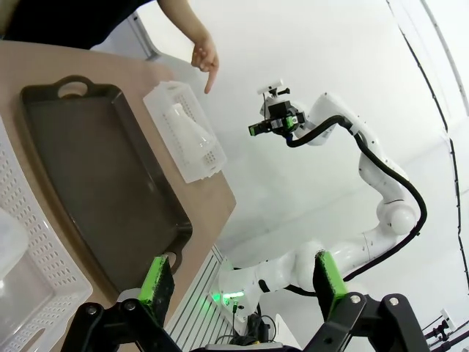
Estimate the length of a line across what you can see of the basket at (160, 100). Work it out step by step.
True span ≈ 27.9 cm
Opposite edges: (161, 82), (209, 176)
Span in pixels = √((209 − 161)² + (176 − 82)²) = 106 px
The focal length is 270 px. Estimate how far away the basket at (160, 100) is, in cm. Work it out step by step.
Distance from the camera = focal length × true span / span in pixels = 270 × 27.9 / 106 = 71.1 cm
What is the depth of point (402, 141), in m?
1.333
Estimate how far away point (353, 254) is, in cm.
77.8
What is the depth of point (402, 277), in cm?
161.5
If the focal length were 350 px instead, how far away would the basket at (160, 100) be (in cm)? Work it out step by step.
Distance from the camera = focal length × true span / span in pixels = 350 × 27.9 / 106 = 92.1 cm
